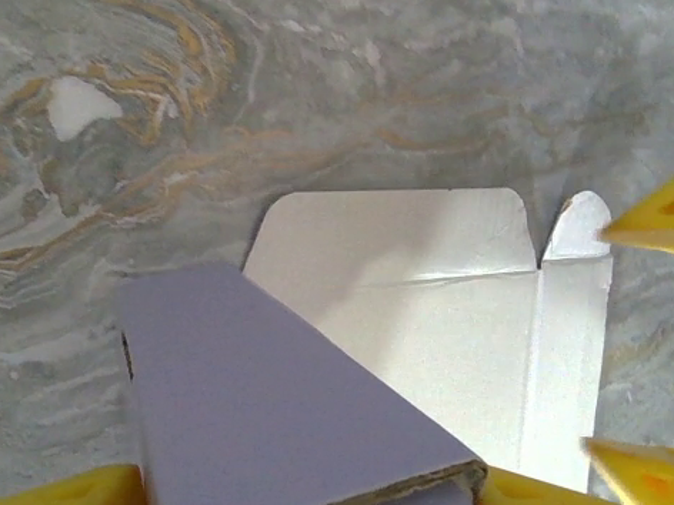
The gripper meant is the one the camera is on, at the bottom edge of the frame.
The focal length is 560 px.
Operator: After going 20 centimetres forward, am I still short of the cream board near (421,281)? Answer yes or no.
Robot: No
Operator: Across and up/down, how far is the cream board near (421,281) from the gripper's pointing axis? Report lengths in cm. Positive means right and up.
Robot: (+5.3, -2.6)
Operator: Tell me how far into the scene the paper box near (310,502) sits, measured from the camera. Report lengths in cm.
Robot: 6.6
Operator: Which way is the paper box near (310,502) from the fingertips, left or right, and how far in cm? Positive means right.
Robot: +0.2
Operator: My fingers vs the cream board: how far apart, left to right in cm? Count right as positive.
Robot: +5.3
